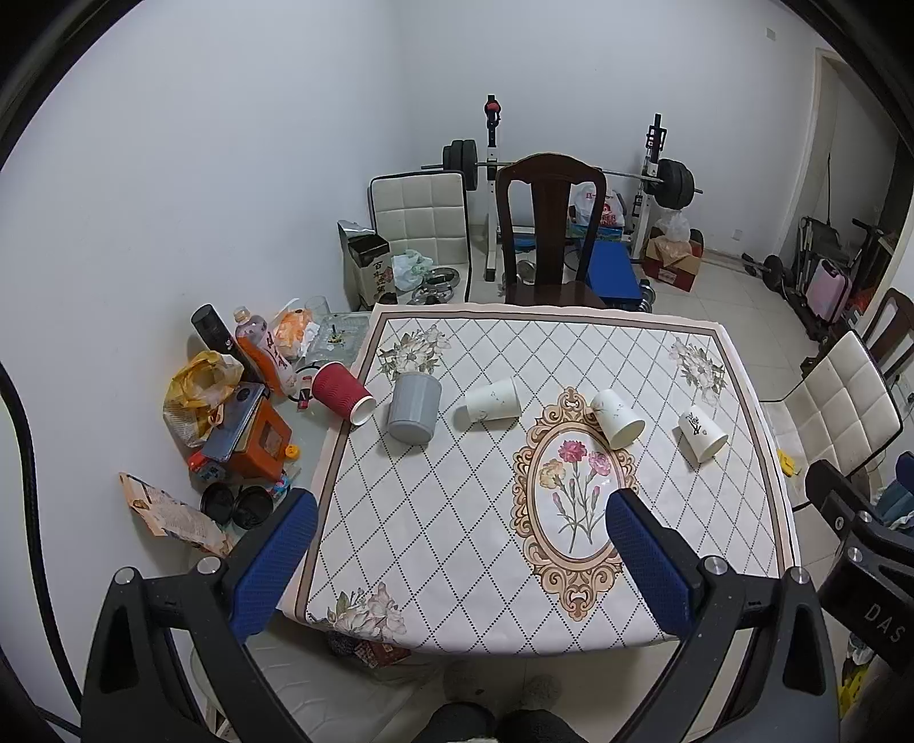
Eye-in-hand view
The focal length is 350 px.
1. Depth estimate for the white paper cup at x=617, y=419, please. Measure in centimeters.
52.4 centimeters
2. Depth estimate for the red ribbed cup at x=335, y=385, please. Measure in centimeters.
59.9 centimeters
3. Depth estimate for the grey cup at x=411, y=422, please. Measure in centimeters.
54.1 centimeters
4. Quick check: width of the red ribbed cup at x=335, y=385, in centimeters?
7.2 centimeters
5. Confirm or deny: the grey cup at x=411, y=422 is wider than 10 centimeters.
no
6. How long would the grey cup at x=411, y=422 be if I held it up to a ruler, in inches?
4.6 inches
